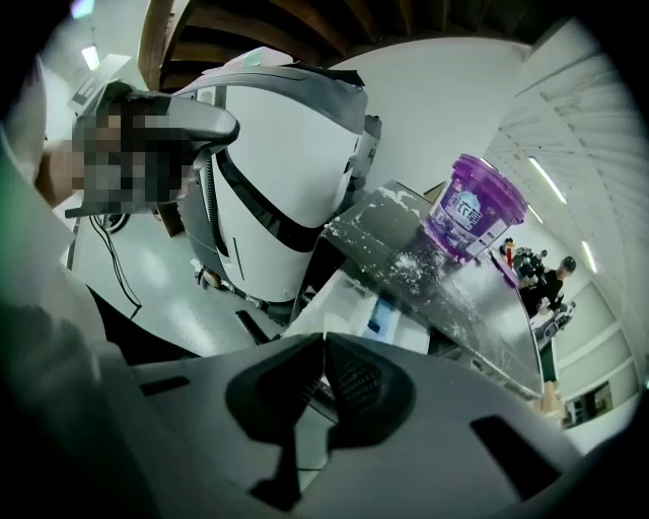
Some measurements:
Q1. Check whether the detergent drawer seen at column 369, row 305 lies at a greater depth than point column 397, row 281.
Options: No | Yes
A1. Yes

Q2. the depth at point column 232, row 193?
Options: 35.3 centimetres | 74.3 centimetres
A2. 35.3 centimetres

Q3. Who is nearer to the camera, point column 303, row 222 or point column 366, row 278?
Options: point column 303, row 222 | point column 366, row 278
A3. point column 366, row 278

Q4. Of point column 316, row 173 and point column 198, row 167, which sits deeper in the scene?
Options: point column 316, row 173 | point column 198, row 167
A4. point column 316, row 173

